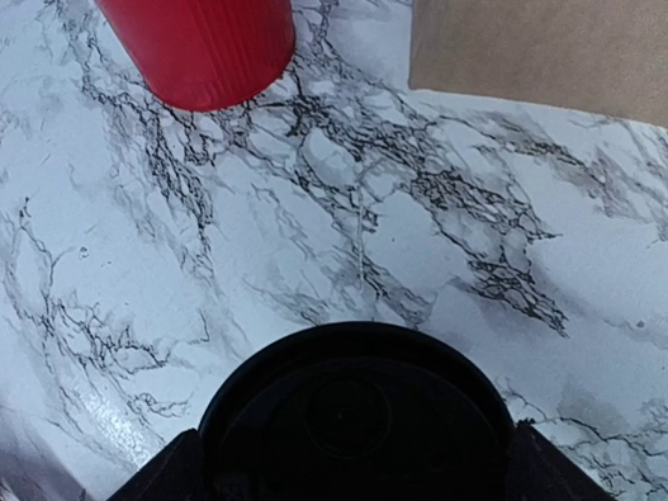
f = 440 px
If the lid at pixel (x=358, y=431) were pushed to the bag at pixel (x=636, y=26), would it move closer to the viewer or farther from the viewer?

farther

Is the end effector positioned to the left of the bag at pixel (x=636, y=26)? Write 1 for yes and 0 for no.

1

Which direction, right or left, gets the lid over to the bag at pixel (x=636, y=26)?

right

